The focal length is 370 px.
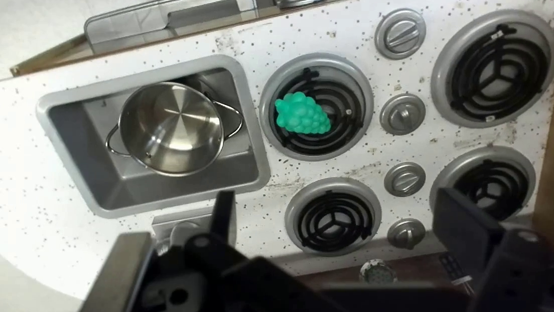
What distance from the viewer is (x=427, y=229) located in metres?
0.551

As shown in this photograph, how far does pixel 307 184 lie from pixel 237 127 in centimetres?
12.2

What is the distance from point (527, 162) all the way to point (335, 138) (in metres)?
0.265

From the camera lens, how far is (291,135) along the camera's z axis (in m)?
0.442

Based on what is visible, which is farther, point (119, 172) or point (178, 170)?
point (119, 172)

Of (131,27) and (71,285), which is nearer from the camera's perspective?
(131,27)

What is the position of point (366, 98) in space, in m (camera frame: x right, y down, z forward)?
(0.103, -0.067, 0.427)

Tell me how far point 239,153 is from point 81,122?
214mm

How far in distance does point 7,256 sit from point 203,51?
0.425 meters

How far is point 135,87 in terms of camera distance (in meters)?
0.415

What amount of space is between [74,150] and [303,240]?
0.330 meters

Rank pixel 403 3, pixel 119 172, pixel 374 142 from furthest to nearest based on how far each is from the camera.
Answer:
pixel 119 172 > pixel 374 142 > pixel 403 3

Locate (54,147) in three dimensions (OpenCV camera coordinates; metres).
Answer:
(-0.272, -0.010, 0.448)

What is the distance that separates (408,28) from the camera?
1.269ft

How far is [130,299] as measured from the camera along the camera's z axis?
0.084 metres

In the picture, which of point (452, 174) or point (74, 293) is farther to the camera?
point (74, 293)

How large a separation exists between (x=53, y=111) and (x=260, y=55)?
0.256 m

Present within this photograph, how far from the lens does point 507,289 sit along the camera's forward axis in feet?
0.267

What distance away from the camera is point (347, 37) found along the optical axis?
1.312 feet

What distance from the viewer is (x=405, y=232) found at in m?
0.547

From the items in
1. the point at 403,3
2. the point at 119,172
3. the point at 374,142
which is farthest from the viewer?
the point at 119,172

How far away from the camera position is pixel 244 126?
502mm

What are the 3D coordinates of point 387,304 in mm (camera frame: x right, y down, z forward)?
(26, 35, 86)
